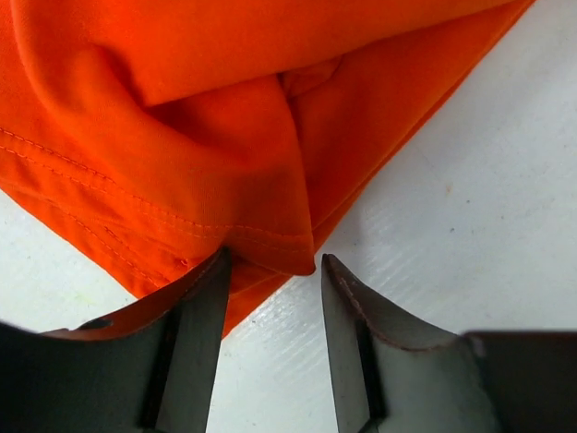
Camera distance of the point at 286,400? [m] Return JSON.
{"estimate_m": 0.190}
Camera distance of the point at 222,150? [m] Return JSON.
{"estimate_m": 0.122}
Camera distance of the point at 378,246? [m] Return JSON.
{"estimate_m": 0.160}
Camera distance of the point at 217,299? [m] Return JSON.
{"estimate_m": 0.120}
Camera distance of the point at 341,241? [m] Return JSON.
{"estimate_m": 0.160}
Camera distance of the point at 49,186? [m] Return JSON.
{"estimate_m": 0.142}
